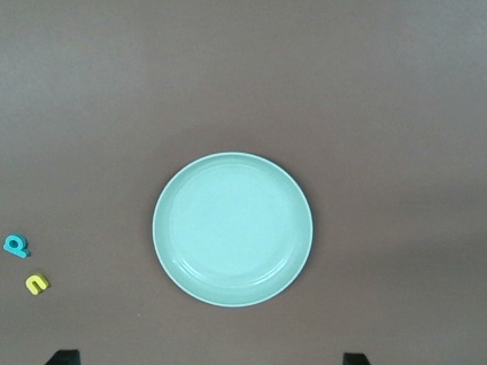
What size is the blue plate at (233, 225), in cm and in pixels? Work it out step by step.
Real size ≈ 19.8 cm
Opposite edges: (153, 229), (312, 229)
Size in the image = 312 − 153 = 159 px
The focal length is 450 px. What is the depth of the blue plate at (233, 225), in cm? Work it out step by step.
Depth = focal length × real size / size in the image = 450 × 19.8 / 159 = 56.0 cm
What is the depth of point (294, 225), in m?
0.56
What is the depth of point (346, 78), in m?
0.53
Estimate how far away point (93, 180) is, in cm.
56.6
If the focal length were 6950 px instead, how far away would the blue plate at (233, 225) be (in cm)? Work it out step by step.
Depth = focal length × real size / size in the image = 6950 × 19.8 / 159 = 865.5 cm
